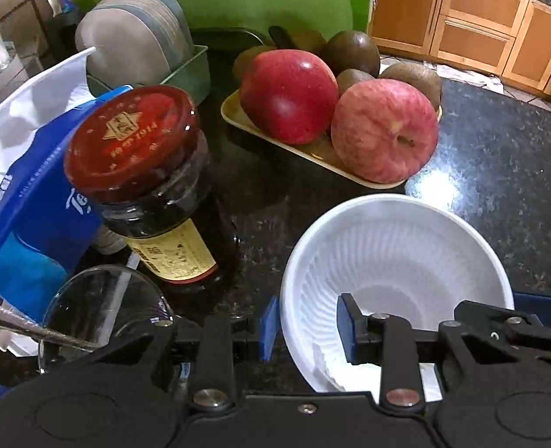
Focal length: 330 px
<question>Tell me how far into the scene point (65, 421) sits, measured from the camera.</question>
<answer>4.6cm from the camera.</answer>
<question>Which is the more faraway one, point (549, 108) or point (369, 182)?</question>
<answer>Point (549, 108), by depth.</answer>
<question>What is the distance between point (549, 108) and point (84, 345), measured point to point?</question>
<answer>That's roughly 287.4cm.</answer>
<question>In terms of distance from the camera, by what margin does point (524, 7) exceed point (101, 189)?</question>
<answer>Looks like 118.1cm.</answer>
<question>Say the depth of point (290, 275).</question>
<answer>About 15.9cm.</answer>
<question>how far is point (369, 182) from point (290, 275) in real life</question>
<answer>Just about 12.6cm.</answer>
